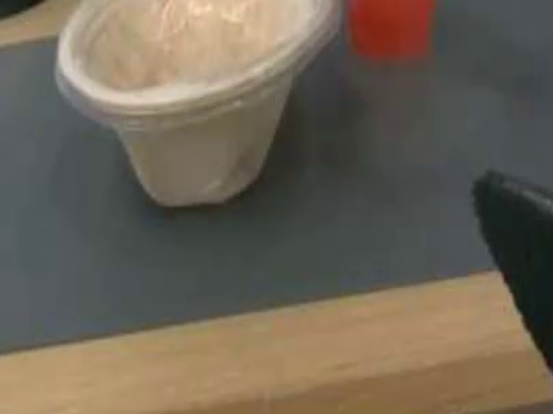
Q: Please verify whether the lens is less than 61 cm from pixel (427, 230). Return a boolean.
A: true
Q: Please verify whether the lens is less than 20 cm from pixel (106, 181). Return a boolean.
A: false
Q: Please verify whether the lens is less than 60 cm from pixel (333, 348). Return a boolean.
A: true
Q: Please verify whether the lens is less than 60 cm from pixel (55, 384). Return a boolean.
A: true
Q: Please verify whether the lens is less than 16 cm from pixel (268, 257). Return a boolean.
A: false
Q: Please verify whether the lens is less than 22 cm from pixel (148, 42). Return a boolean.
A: false
